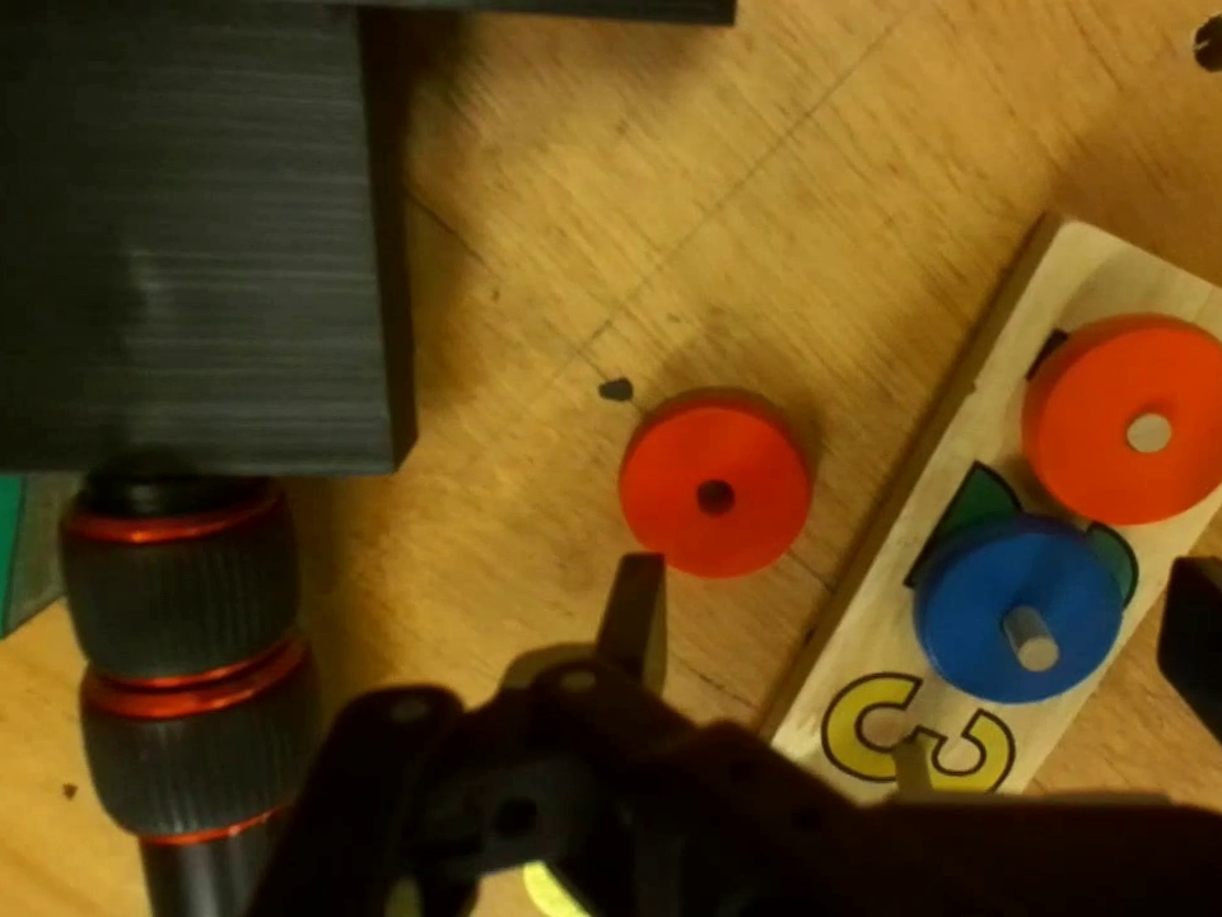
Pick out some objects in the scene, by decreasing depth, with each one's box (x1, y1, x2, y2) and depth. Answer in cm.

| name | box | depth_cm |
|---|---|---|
| red wooden disc | [619, 394, 811, 578] | 18.0 |
| blue wooden disc | [915, 516, 1123, 703] | 16.8 |

